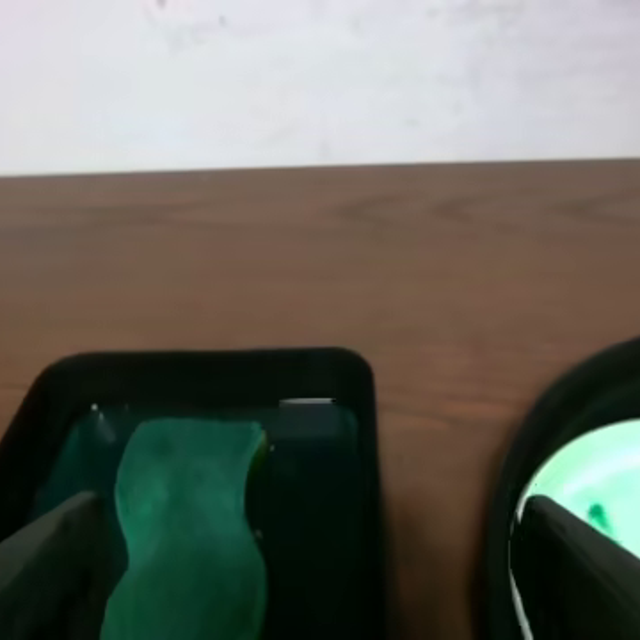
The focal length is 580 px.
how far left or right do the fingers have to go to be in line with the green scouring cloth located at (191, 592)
4.9 centimeters left

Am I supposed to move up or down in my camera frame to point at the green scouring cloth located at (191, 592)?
Down

